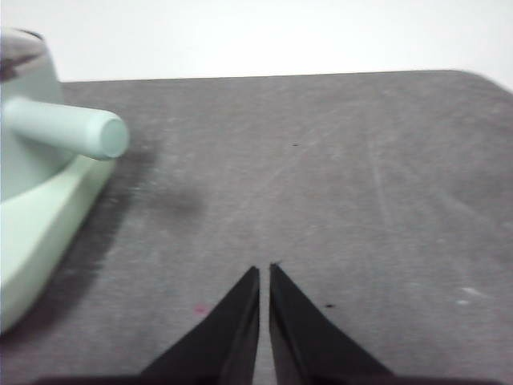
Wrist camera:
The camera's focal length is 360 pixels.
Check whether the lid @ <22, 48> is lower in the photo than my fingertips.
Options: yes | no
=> no
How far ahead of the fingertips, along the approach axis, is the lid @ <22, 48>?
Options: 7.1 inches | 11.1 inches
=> 7.1 inches
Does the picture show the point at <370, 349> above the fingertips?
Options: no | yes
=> no
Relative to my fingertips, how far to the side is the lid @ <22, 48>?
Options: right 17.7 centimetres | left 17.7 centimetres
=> left 17.7 centimetres
